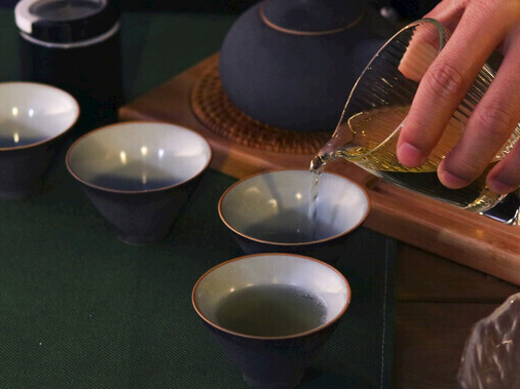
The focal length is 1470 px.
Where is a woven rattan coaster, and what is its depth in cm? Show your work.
Pixel: (243, 123)
Opposite edges: (192, 91), (312, 153)
Size in pixels = sqrt((312 - 192)^2 + (153 - 91)^2) = 135 px
Real size ≈ 7.6 cm
Depth = focal length * real size / size in pixels = 1470 * 7.6 / 135 = 82.8 cm
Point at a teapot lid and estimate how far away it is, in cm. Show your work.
Pixel: (310, 8)
Opposite edges: (260, 8), (364, 8)
Size in pixels = 364 - 260 = 104 px
Real size ≈ 5.5 cm
Depth = focal length * real size / size in pixels = 1470 * 5.5 / 104 = 77.7 cm
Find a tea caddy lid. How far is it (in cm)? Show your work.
Pixel: (67, 14)
Opposite edges: (16, 17), (117, 10)
Size in pixels = sqrt((117 - 16)^2 + (17 - 10)^2) = 101 px
Real size ≈ 5.5 cm
Depth = focal length * real size / size in pixels = 1470 * 5.5 / 101 = 80.0 cm
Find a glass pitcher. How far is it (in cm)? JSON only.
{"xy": [390, 111], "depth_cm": 67.3}
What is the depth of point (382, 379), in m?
0.658
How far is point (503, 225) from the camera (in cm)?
73.1
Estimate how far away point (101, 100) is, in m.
0.821
